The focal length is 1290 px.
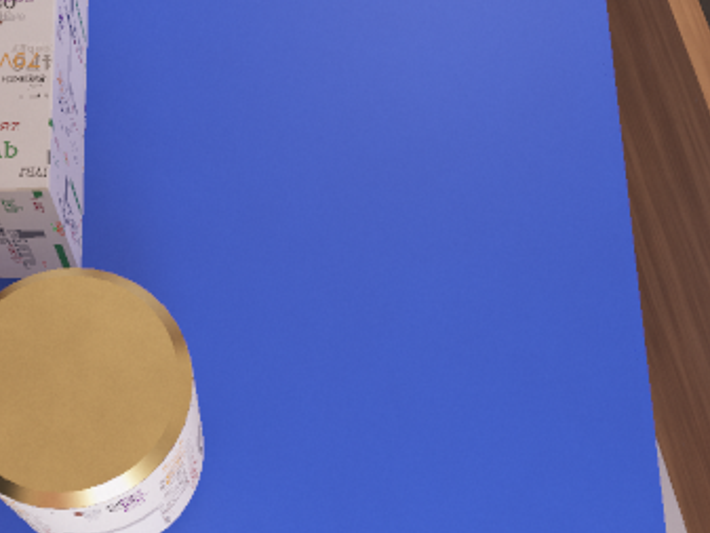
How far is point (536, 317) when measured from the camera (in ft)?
1.699

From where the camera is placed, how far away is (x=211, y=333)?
0.505 metres

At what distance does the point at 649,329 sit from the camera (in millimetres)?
1014

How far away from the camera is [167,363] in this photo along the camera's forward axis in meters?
0.387

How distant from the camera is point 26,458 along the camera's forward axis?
0.375 meters

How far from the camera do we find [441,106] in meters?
0.546

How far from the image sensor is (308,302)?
20.18 inches

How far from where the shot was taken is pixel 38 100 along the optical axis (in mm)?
435

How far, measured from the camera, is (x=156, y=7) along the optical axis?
1.810ft
